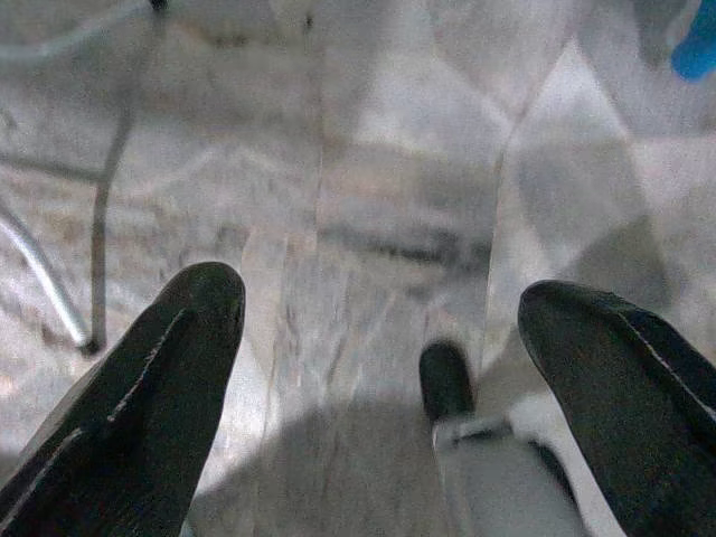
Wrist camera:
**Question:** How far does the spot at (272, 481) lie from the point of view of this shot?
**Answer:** Around 65.3 cm

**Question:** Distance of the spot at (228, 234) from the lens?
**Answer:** Around 68.1 cm

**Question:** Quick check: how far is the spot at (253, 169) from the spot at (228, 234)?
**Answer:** Around 10.5 cm

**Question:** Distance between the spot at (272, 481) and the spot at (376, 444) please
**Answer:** Around 16.5 cm

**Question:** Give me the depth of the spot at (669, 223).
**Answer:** Around 62.2 cm

